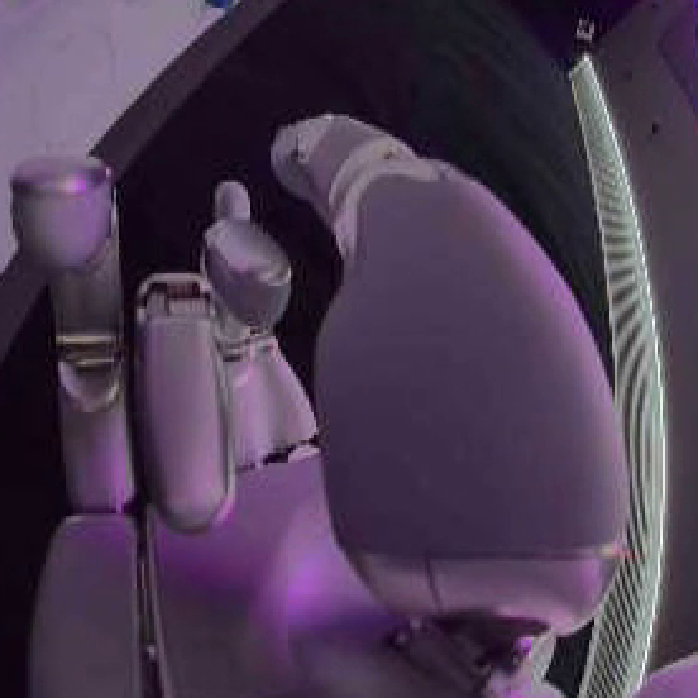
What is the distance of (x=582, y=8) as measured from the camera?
60.63 inches

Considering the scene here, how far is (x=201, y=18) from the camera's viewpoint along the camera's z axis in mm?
214

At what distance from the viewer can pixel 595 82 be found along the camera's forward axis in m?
1.58

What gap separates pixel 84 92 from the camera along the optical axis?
0.14 m

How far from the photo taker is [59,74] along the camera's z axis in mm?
111

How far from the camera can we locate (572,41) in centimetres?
170.7

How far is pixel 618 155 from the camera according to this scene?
1.34 m

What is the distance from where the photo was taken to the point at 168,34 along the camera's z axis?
7.32 inches
